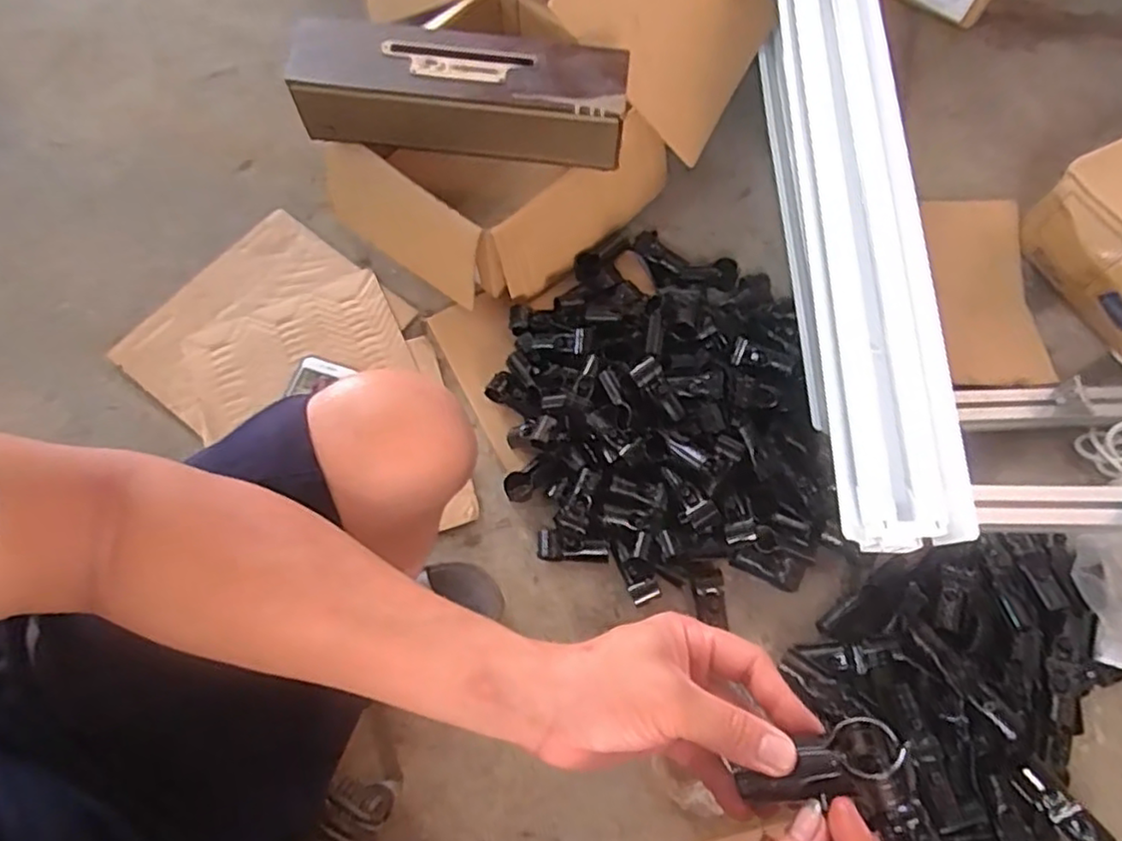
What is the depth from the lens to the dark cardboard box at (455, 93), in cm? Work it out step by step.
Edge pixels: (284, 76), (626, 110)
True size across the line of sight ≈ 40.4 cm
Size in pixels = sqrt((626 - 284)^2 + (110 - 76)^2) = 344 px
Focal length ≈ 670 px
Depth = focal length * true size / size in pixels = 670 * 40.4 / 344 = 78.7 cm
